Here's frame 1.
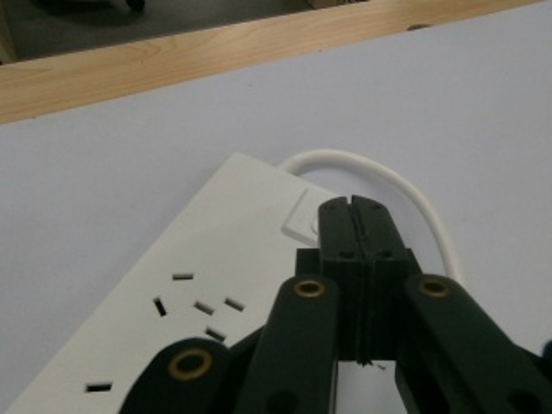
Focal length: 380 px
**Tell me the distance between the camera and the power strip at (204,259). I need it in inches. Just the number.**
6.1

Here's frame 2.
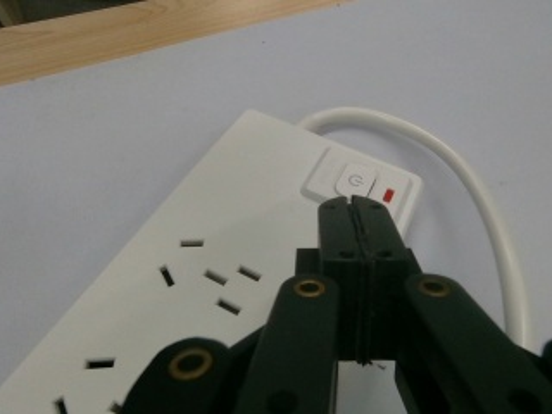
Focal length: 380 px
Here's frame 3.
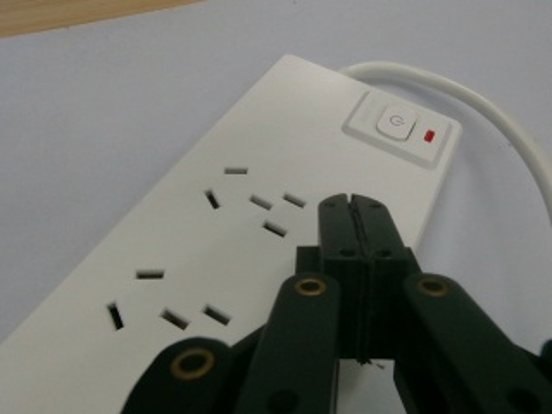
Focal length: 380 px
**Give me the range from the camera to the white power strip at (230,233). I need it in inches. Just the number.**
4.6

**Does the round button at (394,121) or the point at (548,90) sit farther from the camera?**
point at (548,90)

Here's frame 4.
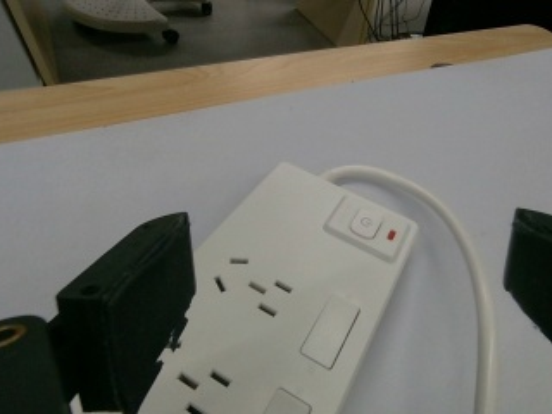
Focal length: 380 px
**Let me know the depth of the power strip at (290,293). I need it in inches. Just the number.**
6.3

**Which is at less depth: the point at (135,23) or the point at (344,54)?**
point at (344,54)

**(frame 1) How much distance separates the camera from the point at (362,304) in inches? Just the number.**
3.1

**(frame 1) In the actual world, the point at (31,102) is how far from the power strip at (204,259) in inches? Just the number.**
8.2

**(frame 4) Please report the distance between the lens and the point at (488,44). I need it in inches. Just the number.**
17.9

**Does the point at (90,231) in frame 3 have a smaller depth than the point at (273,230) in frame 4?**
Yes.

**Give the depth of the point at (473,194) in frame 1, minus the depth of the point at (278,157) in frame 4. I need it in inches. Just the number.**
-1.6

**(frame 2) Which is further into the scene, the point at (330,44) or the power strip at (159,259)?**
point at (330,44)

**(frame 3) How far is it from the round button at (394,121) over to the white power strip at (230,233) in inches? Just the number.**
3.0

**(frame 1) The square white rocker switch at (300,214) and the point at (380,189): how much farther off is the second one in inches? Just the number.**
1.8

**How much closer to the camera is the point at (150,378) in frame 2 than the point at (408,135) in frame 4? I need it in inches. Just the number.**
8.8

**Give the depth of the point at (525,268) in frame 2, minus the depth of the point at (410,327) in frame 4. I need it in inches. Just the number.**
-1.0

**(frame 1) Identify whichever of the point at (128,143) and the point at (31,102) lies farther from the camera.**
point at (31,102)

